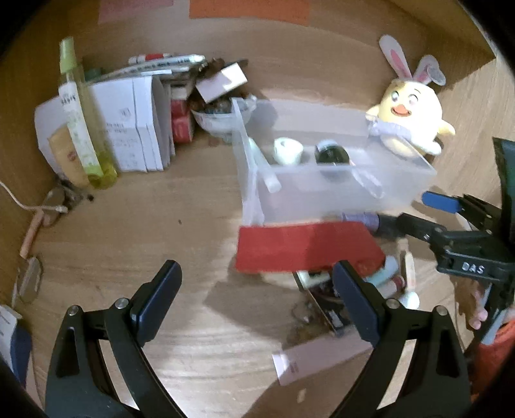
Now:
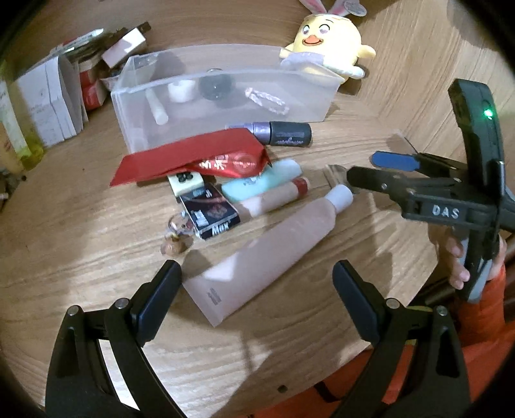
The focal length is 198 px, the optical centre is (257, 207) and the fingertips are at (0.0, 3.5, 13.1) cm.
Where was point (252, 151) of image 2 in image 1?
[374, 257]
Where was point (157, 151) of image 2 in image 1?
[280, 233]
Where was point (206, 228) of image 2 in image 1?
[342, 329]
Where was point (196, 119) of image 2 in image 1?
[307, 193]
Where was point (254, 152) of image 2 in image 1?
[376, 258]
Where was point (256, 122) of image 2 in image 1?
[365, 213]
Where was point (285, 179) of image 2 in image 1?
[388, 277]
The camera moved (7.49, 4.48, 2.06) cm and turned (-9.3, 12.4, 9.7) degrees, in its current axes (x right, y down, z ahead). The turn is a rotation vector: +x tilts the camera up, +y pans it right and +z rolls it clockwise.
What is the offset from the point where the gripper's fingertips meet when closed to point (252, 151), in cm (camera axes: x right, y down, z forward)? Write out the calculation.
Match in image 1: (374, 257)
Lens distortion: too large to triangulate
Depth by eye ≈ 14.3 cm
Right of the camera ≈ -0.4 cm
Down from the camera ≈ -4.2 cm
From the fingertips = (right, down, depth) − fingertips = (-0.4, -4.2, 14.3) − (0.0, 3.5, 13.1) = (-0.4, -7.7, 1.2) cm
Would closing now pinch that exact spot? no
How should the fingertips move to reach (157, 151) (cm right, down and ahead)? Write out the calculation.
Match in image 1: (280, 233)
Lens distortion: too large to triangulate
Depth by eye ≈ 15.7 cm
Right of the camera ≈ -9.0 cm
Down from the camera ≈ -5.1 cm
From the fingertips = (right, down, depth) − fingertips = (-9.0, -5.1, 15.7) − (0.0, 3.5, 13.1) = (-9.0, -8.6, 2.6) cm
Would closing now pinch that exact spot? no
